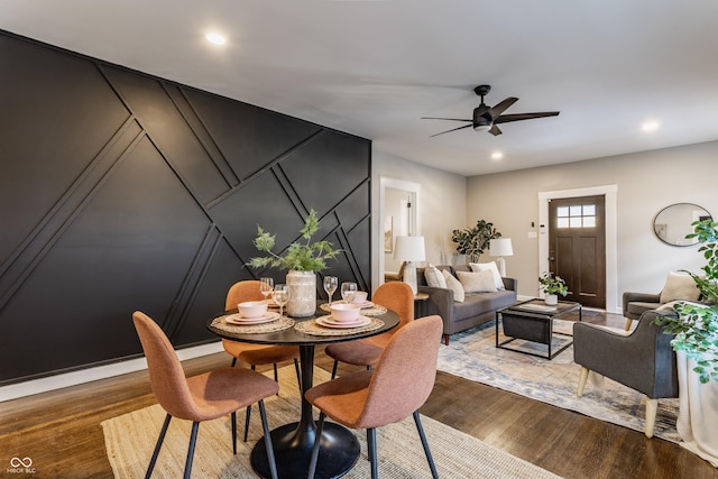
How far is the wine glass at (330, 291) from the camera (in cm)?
205.3
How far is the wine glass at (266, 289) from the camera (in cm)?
201.4
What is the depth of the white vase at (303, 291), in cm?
190.2
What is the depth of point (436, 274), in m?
4.29
